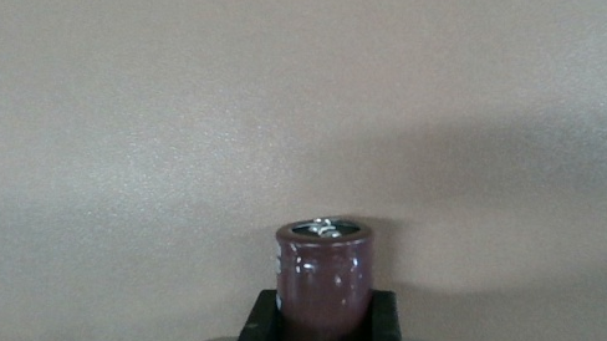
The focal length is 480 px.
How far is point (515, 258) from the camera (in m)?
0.167
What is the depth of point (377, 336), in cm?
13.2
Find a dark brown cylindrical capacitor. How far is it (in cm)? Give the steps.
Pixel: (325, 256)
Edge pixels: (282, 331), (366, 331)
Size in pixels = 366 - 282 = 84 px
Physical size ≈ 2.3 cm
Distance from the camera = focal length * physical size / size in pixels = 480 * 2.3 / 84 = 13.1 cm
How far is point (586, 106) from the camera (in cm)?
16.6
